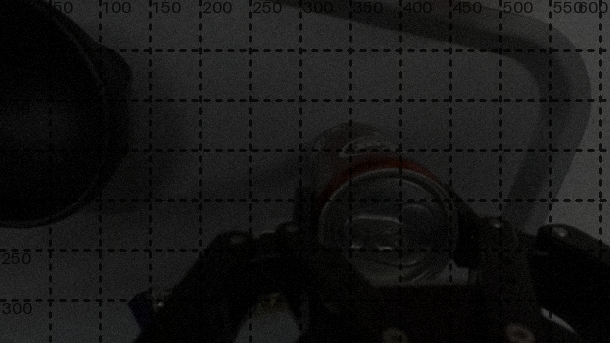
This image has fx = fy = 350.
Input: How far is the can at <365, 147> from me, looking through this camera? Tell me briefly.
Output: Estimated at 0.161 m.
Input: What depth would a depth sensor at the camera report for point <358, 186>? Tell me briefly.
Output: I'd say 0.137 m.
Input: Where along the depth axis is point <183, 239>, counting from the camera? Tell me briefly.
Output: 0.254 m, roughly.
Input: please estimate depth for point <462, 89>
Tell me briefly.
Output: Depth: 0.219 m.
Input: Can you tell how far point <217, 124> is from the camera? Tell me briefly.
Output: 0.231 m.
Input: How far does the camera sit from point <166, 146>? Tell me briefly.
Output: Somewhere near 0.236 m.
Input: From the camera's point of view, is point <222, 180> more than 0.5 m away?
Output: No.
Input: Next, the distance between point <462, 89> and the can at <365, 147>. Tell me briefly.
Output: The distance is about 0.099 m.
